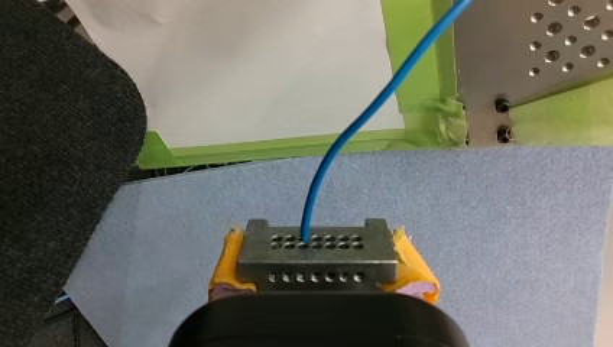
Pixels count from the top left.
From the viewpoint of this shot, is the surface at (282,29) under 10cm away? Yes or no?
No
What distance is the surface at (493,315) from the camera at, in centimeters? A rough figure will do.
~51cm
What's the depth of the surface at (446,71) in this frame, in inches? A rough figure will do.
~12in
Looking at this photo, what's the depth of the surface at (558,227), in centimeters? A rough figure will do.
~43cm
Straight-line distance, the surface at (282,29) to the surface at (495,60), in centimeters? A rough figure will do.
~15cm
